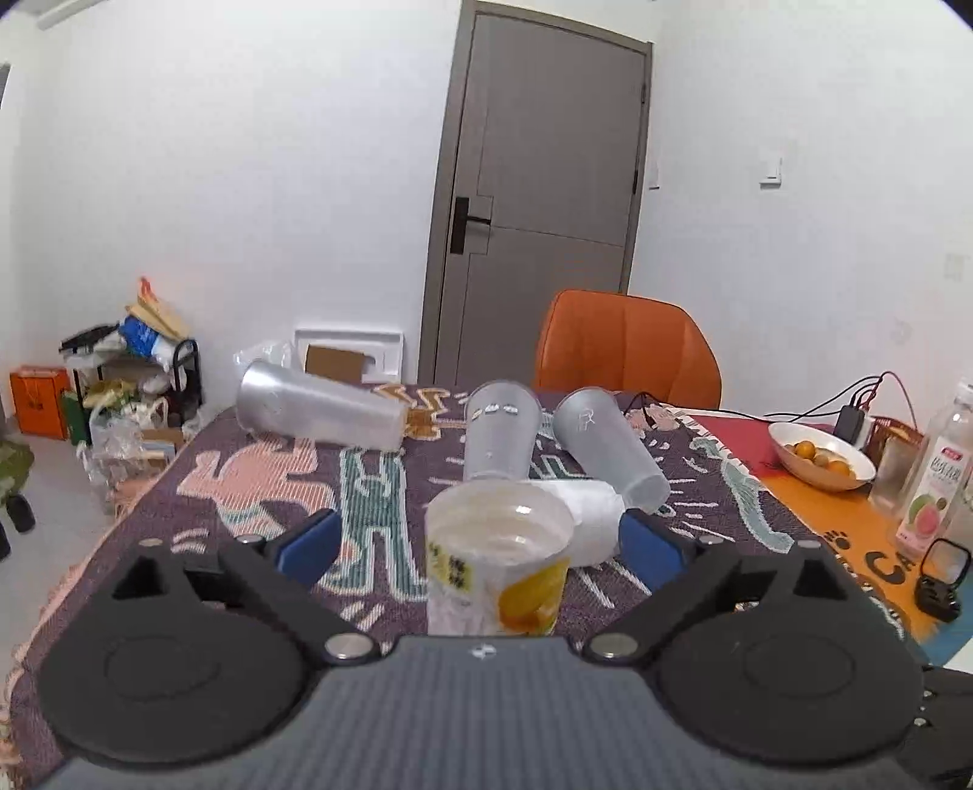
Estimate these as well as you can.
How wide is the plain frosted cup at pixel (285, 401), so I know how far to open the claw (mm)? Close to 67mm.
How far is the plain frosted cup at pixel (285, 401) from me, looking through this camera (mm)? 450mm from the camera.
what is distance between the patterned cloth at pixel (231, 484) and the plain frosted cup at pixel (285, 401)
I need it in mm. approx 114mm
